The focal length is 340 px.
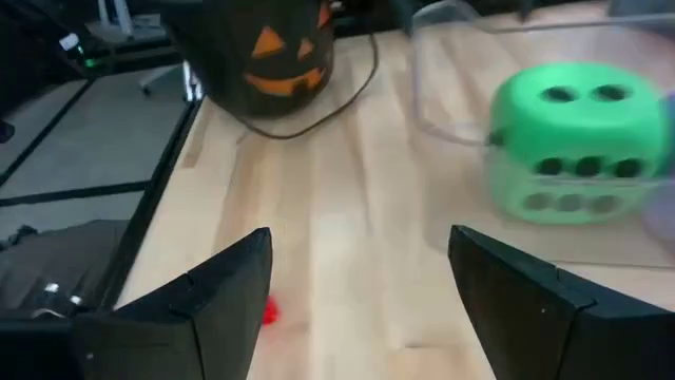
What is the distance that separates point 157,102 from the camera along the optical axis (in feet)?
6.937

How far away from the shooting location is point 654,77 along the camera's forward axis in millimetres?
327

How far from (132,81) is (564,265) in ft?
9.139

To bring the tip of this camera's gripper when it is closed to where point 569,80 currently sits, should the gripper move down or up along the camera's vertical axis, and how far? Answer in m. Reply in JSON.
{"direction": "up", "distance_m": 0.084}

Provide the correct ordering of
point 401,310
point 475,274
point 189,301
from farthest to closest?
point 401,310, point 475,274, point 189,301

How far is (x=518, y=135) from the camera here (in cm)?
20.1

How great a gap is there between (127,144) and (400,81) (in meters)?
1.908

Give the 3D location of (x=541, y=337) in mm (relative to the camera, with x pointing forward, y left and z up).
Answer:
(66, -40, -29)

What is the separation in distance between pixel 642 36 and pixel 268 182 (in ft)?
1.437

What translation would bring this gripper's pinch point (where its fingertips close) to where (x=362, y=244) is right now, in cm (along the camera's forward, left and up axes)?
(14.1, -0.9, -2.4)

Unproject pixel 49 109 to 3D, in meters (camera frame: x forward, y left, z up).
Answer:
(2.293, 1.943, 0.520)

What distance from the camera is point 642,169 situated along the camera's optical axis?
189 millimetres

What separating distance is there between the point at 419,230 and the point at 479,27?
331 mm

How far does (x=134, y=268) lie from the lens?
0.264 m

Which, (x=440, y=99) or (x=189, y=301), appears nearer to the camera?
(x=189, y=301)

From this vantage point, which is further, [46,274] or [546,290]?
[46,274]

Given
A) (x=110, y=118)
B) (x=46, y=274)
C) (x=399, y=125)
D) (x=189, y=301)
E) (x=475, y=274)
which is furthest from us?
(x=110, y=118)

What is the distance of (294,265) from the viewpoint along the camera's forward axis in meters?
0.247

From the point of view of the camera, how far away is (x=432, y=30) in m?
0.458

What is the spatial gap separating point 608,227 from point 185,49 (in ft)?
1.169

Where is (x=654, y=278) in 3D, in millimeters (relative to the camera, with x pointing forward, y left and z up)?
(204, -191, -55)

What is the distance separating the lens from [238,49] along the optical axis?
284 millimetres

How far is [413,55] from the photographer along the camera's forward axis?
1.379 ft

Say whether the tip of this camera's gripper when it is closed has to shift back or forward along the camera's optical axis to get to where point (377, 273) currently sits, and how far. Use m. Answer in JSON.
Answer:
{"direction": "forward", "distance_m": 0.125}

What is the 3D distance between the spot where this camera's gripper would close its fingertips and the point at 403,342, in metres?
0.129

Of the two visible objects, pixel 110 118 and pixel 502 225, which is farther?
pixel 110 118

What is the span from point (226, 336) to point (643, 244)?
264 mm
